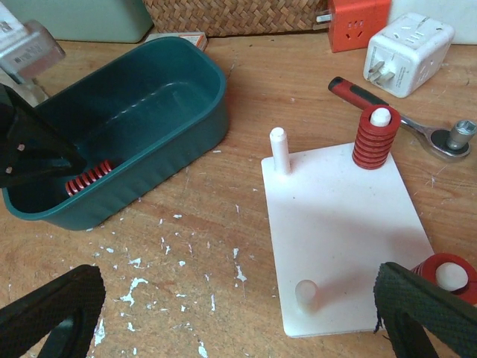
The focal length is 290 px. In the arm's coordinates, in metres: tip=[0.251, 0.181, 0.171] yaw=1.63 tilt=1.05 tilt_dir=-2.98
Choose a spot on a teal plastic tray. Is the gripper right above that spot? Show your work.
Teal plastic tray: pixel (147, 113)
Going straight down, the gripper lands at: (278, 327)
Error right in the image ≈ -0.152 m
Error up in the image ≈ 0.252 m
Image right, in the arm's axes = (cos(yaw), sin(yaw)) = (cos(1.63), sin(1.63)) = (-0.059, 0.998)
Image up, in the arm's axes = (-sin(yaw), cos(yaw)) = (-0.998, -0.059)
Move = error right × image right + error up × image up = -0.152 × (-0.059, 0.998) + 0.252 × (-0.998, -0.059) = (-0.243, -0.167) m
New position = tip + move = (0.251, 0.181) + (-0.243, -0.167) = (0.008, 0.014) m
Length of the move = √((-0.243)² + (-0.167)²) = 0.295 m
Lined up (within 0.02 m)? 0.295 ≥ 0.02, so no
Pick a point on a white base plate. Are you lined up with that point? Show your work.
White base plate: pixel (345, 219)
Going straight down, the gripper lands at: (278, 327)
Error right in the image ≈ 0.063 m
Error up in the image ≈ 0.079 m
Image right, in the arm's axes = (cos(yaw), sin(yaw)) = (cos(1.63), sin(1.63)) = (-0.059, 0.998)
Image up, in the arm's axes = (-sin(yaw), cos(yaw)) = (-0.998, -0.059)
Move = error right × image right + error up × image up = 0.063 × (-0.059, 0.998) + 0.079 × (-0.998, -0.059) = (-0.083, 0.058) m
New position = tip + move = (0.251, 0.181) + (-0.083, 0.058) = (0.168, 0.239) m
Length of the move = √((-0.083)² + 0.058²) = 0.101 m
Lined up (within 0.02 m)? 0.101 ≥ 0.02, so no
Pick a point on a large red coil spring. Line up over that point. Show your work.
Large red coil spring: pixel (373, 143)
Going straight down, the gripper lands at: (278, 327)
Error right in the image ≈ 0.090 m
Error up in the image ≈ 0.125 m
Image right, in the arm's axes = (cos(yaw), sin(yaw)) = (cos(1.63), sin(1.63)) = (-0.059, 0.998)
Image up, in the arm's axes = (-sin(yaw), cos(yaw)) = (-0.998, -0.059)
Move = error right × image right + error up × image up = 0.090 × (-0.059, 0.998) + 0.125 × (-0.998, -0.059) = (-0.130, 0.082) m
New position = tip + move = (0.251, 0.181) + (-0.130, 0.082) = (0.121, 0.263) m
Length of the move = √((-0.130)² + 0.082²) = 0.154 m
Lined up already (within 0.02 m)? 0.154 ≥ 0.02, so no
